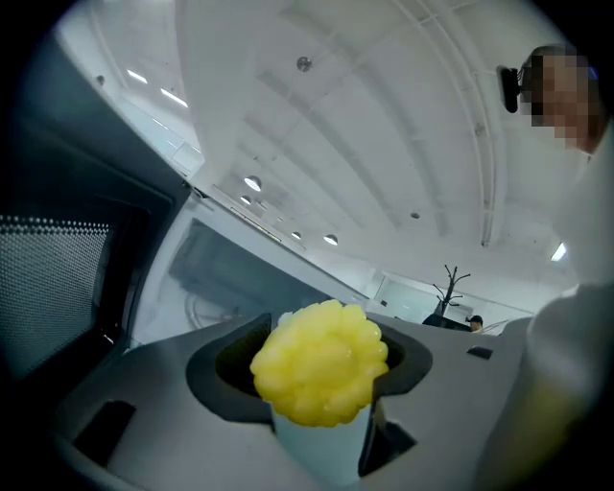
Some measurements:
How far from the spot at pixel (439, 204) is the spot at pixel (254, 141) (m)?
5.31
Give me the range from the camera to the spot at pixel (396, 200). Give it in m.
3.46
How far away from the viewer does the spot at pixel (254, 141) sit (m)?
3.74
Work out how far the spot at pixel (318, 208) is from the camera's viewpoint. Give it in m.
5.65
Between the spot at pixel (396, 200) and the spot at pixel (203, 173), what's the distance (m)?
6.04
